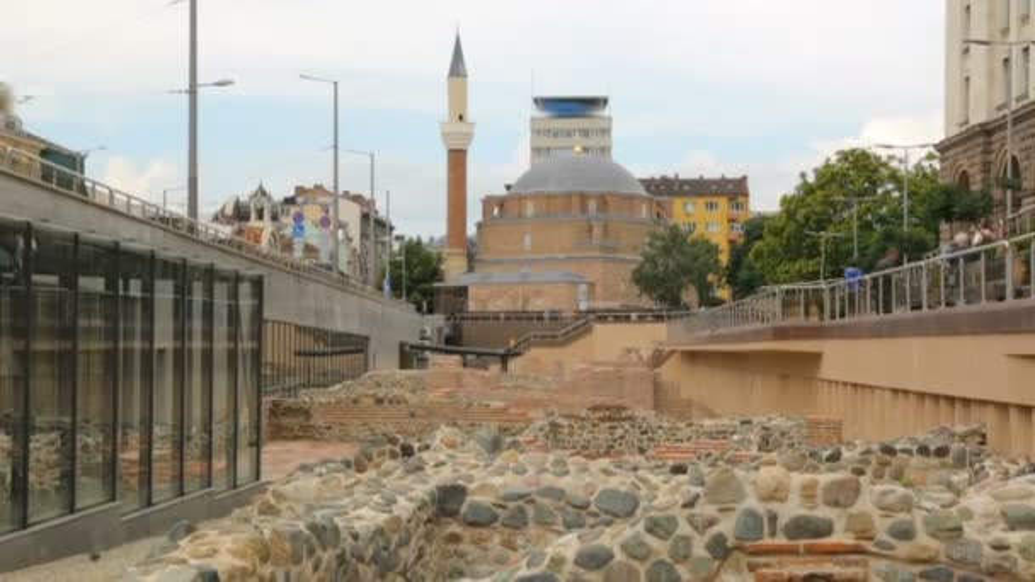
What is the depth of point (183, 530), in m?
10.227
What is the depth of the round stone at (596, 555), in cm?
839.8
